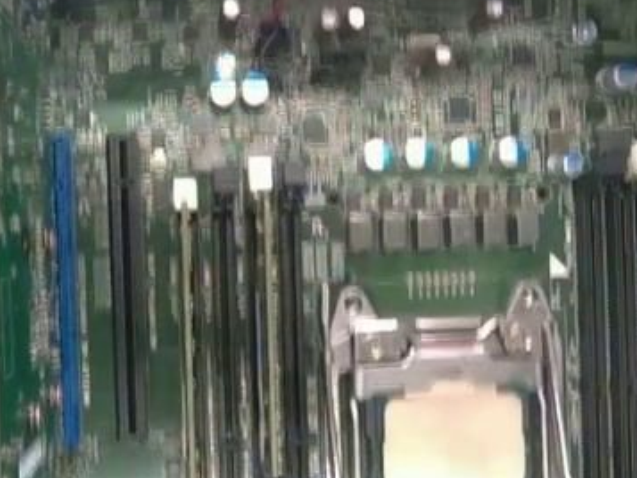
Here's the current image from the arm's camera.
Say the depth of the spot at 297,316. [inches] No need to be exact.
8 inches

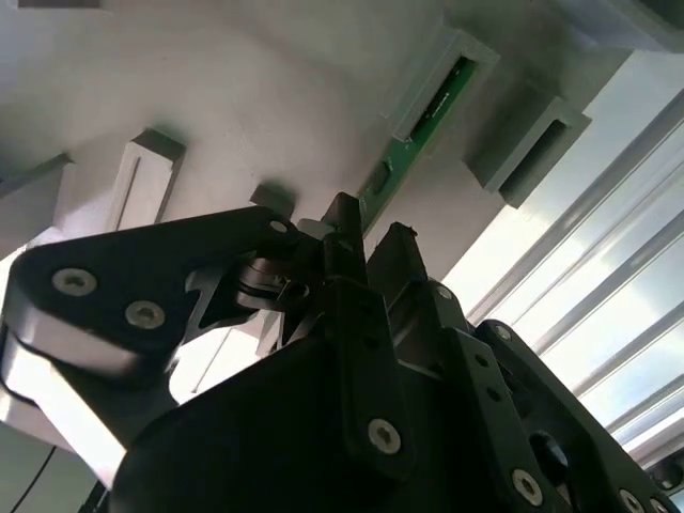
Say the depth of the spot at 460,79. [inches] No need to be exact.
5 inches

